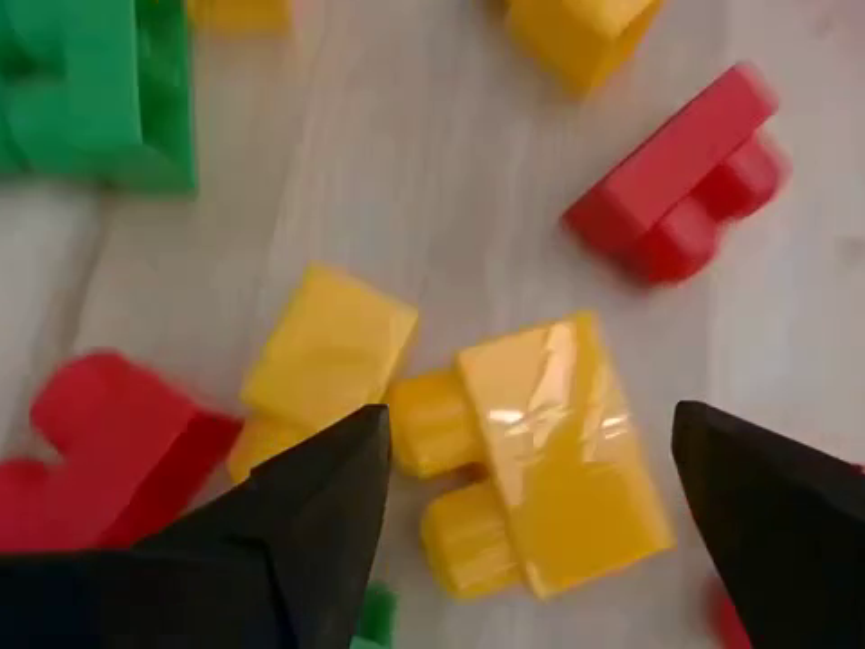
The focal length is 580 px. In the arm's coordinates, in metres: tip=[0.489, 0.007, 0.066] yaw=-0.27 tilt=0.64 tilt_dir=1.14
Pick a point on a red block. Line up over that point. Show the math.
Red block: at (71, 451)
Where the gripper would land: (507, 439)
Offset right in the image ~ -0.100 m
Offset up in the image ~ -0.004 m
Image right, in the arm's axes = (cos(yaw), sin(yaw)) = (cos(-0.27), sin(-0.27)) = (0.964, -0.267)
Image up, in the arm's axes = (-sin(yaw), cos(yaw)) = (0.267, 0.964)
Move = offset right * image right + offset up * image up = -0.100 * (0.964, -0.267) + (-0.004) * (0.267, 0.964) = (-0.097, 0.023) m
Target = tip + move = (0.489, 0.007) + (-0.097, 0.023) = (0.392, 0.030) m
Distance to move = sqrt((-0.097)**2 + 0.023**2) = 0.100 m
Lined up already (within 0.02 m)? 0.100 >= 0.02, so no
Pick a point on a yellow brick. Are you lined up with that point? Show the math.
Yellow brick: at (548, 451)
Where the gripper would land: (507, 439)
Offset right in the image ~ 0.010 m
Offset up in the image ~ -0.002 m
Image right, in the arm's axes = (cos(yaw), sin(yaw)) = (cos(-0.27), sin(-0.27)) = (0.964, -0.267)
Image up, in the arm's axes = (-sin(yaw), cos(yaw)) = (0.267, 0.964)
Move = offset right * image right + offset up * image up = 0.010 * (0.964, -0.267) + (-0.002) * (0.267, 0.964) = (0.009, -0.005) m
Target = tip + move = (0.489, 0.007) + (0.009, -0.005) = (0.498, 0.002) m
Distance to move = sqrt(0.009**2 + (-0.005)**2) = 0.010 m
Lined up (within 0.02 m)? 0.010 < 0.02, so yes
